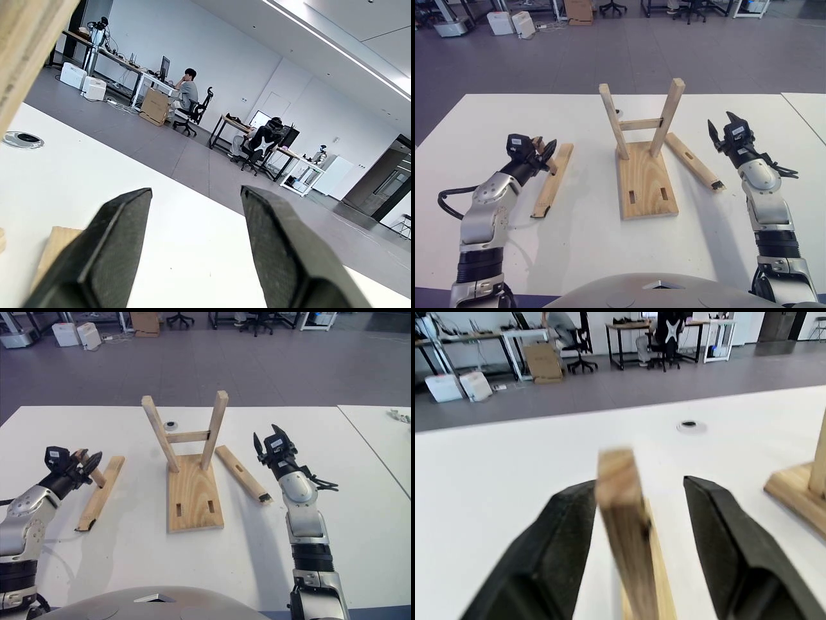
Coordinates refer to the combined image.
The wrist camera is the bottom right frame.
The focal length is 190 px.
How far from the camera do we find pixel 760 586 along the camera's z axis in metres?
0.051

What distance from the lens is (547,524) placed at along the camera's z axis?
0.206 ft

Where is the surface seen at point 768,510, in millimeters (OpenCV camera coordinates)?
(167, 41, 234)

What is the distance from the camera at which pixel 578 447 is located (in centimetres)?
36.7

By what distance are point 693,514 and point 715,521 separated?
0.021 m

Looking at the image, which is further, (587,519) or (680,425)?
(680,425)

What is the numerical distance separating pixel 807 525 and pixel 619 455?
248 millimetres

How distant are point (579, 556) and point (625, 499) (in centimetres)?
3.1

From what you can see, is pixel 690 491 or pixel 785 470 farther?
pixel 785 470

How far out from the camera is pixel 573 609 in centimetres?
6.9

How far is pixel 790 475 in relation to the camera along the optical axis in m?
0.245

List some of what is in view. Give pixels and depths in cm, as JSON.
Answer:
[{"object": "short wooden crossbar", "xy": [622, 504], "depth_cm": 6.4}]

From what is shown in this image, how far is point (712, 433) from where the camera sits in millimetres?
394

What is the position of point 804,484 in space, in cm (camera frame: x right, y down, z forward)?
(21.1, 1.0, 23.1)

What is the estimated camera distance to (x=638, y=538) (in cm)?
7.2

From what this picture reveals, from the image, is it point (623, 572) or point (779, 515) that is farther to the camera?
point (779, 515)

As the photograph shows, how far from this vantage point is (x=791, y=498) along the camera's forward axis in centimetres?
23.1
